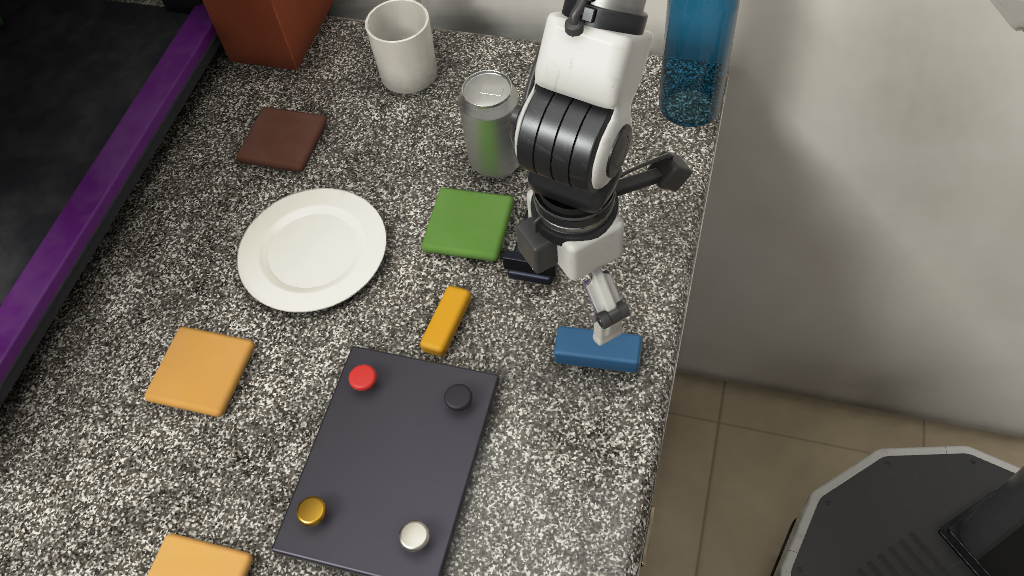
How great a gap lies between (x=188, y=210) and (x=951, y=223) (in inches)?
41.99

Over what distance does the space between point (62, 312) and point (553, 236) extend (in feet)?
2.026

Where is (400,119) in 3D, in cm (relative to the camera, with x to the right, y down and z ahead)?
(-13.9, -21.1, 111.3)

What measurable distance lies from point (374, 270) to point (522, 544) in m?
0.343

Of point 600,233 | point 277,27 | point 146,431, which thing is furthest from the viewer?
point 277,27

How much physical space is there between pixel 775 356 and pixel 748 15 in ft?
2.758

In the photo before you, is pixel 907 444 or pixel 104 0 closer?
pixel 104 0

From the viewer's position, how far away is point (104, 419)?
0.917 metres

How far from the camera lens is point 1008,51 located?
1050 millimetres

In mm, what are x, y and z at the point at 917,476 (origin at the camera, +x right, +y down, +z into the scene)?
(680, 316, 1494)

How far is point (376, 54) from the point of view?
109.2 centimetres

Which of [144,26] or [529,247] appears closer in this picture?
[529,247]

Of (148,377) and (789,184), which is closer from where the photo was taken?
(148,377)

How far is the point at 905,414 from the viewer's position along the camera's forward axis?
181.8cm

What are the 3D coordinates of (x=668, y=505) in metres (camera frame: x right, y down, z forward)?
(0.309, 0.429, 1.759)

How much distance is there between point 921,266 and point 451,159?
0.811 meters

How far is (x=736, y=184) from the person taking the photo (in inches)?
53.78

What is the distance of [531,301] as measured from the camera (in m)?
0.955

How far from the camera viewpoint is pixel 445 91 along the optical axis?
113.4 centimetres

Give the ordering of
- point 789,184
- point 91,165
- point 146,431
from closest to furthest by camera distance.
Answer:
point 146,431 < point 91,165 < point 789,184

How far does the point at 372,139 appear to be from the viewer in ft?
3.605

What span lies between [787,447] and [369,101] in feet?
3.755

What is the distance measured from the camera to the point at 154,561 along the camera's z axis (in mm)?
821
